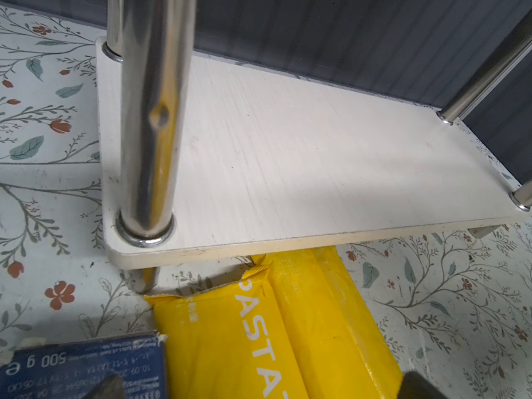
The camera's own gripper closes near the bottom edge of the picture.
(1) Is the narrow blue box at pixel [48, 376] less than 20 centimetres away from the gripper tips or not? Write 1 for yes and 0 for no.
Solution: 1
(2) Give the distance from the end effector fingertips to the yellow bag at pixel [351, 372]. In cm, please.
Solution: About 12.3 centimetres
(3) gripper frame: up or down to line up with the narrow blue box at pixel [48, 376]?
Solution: Down
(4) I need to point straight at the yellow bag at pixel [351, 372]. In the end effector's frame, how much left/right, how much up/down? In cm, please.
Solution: Right by 6.2 centimetres and down by 8.2 centimetres
